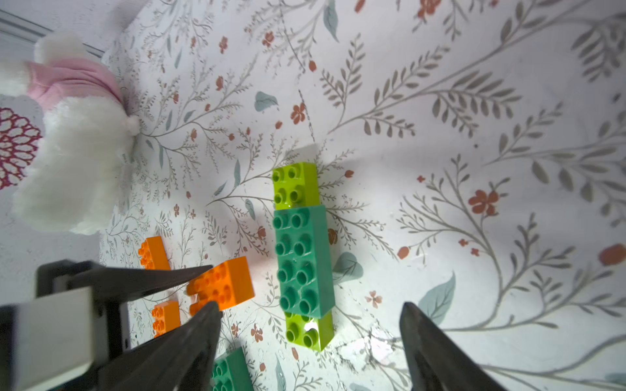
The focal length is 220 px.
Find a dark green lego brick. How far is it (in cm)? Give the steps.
Position in the image: (303, 247)
Endpoints: (278, 266), (330, 261)
Size in the image = √((330 - 278)² + (266 - 261)²) = 52 px
Real size ≈ 3.5 cm
Distance from the camera = focal length · real size / size in the image = 220 · 3.5 / 52 = 14.8 cm
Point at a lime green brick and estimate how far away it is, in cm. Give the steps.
Position in the image: (296, 192)
Endpoints: (274, 187), (317, 183)
Size in the image = √((317 - 274)² + (187 - 183)²) = 43 px
Real size ≈ 3.4 cm
Distance from the camera = focal length · real size / size in the image = 220 · 3.4 / 43 = 17.4 cm
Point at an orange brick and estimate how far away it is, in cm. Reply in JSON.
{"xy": [225, 285], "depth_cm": 16.8}
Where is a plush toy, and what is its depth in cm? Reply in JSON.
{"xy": [66, 194], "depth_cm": 29.5}
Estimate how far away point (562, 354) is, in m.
0.102
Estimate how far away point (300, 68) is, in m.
0.190
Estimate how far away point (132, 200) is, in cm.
41.4
